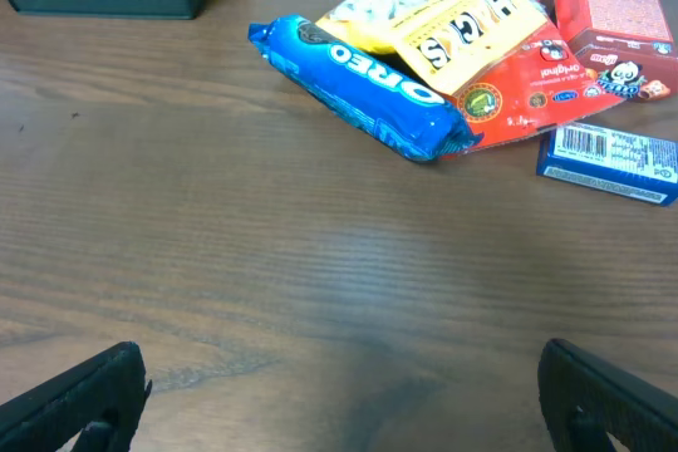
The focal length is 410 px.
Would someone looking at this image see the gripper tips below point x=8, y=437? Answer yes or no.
No.
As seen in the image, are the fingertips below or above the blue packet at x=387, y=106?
The fingertips appear below the blue packet at x=387, y=106 in the image.
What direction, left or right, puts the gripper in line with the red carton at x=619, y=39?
I'm going with right.
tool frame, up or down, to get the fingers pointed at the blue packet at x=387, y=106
You'd move up.
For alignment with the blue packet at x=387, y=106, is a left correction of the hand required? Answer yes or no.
no
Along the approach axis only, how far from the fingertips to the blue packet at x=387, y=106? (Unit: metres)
About 0.191 m along the axis.
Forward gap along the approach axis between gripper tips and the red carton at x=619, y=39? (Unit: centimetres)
Close to 24.0 cm.
